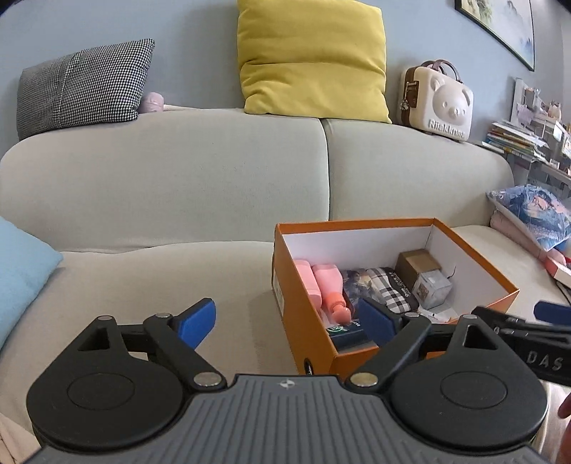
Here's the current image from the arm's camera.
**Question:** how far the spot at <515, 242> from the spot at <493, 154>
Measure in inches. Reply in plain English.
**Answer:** As the crow flies, the spot at <515, 242> to the spot at <493, 154> is 15.2 inches.

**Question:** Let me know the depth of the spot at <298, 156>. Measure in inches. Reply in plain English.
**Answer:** In this image, the depth of the spot at <298, 156> is roughly 23.0 inches.

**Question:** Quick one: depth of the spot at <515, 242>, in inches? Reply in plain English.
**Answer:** From the look of it, the spot at <515, 242> is 25.6 inches from the camera.

